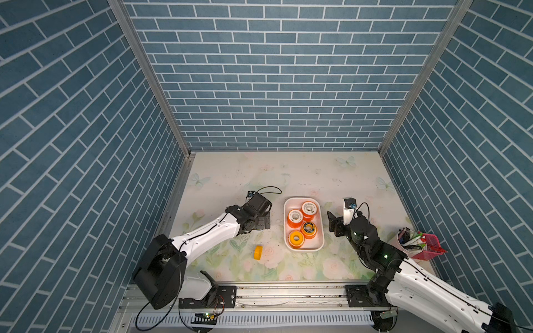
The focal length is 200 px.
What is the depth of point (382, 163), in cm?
120.2
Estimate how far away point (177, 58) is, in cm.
85.7
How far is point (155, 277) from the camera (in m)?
0.436
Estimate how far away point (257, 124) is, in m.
1.123
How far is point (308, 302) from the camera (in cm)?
74.4
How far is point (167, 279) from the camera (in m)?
0.410
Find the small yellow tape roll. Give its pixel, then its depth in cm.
(258, 253), 81.0 cm
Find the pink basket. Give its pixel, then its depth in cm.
(433, 246), 80.1 cm
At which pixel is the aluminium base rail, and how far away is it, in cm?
(352, 295), 75.2 cm
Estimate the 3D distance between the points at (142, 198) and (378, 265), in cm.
90.9
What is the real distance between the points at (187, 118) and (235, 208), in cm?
70.0
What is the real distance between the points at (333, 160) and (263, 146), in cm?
42.6
